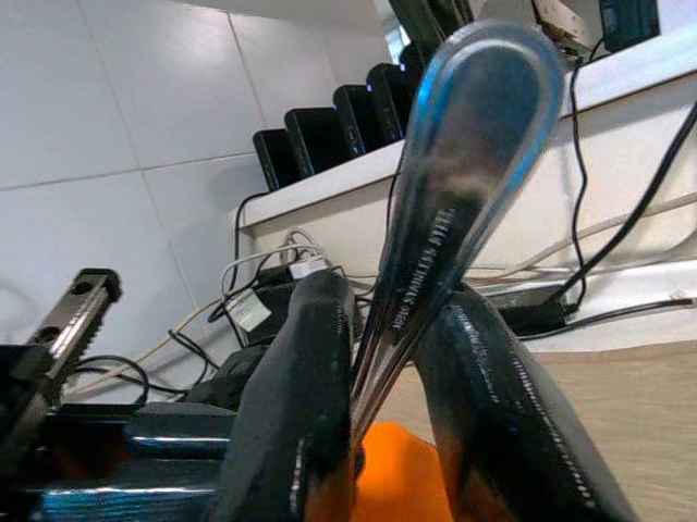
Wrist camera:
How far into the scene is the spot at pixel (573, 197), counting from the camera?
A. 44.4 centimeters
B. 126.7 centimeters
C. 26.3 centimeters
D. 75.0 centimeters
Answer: A
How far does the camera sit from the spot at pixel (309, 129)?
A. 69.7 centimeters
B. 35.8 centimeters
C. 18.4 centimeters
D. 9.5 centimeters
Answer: A
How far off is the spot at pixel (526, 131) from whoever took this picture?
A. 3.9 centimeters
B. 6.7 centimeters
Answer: B
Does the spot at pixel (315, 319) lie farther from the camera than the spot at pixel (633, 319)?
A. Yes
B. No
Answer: B
